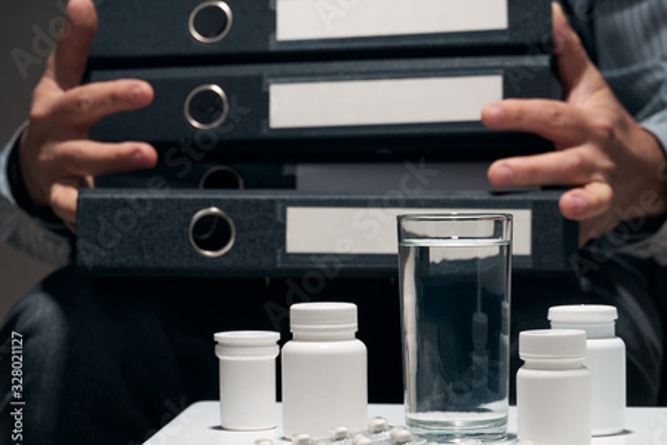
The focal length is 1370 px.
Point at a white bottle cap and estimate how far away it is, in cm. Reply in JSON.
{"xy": [323, 319], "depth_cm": 74.0}
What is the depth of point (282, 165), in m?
0.969
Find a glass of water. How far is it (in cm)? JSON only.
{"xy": [457, 322], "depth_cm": 72.5}
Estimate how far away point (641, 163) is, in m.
1.070
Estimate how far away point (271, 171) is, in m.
0.972
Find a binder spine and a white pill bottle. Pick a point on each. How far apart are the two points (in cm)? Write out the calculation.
Binder spine: pixel (285, 226), depth ≈ 91.4 cm
White pill bottle: pixel (323, 370), depth ≈ 74.3 cm
Gap across the image ≈ 8.7 cm
Depth gap = 91.4 - 74.3 = 17.1 cm
Total distance = √(gap across the image² + depth gap²) = √(8.7² + 17.1²) = 19.2 cm
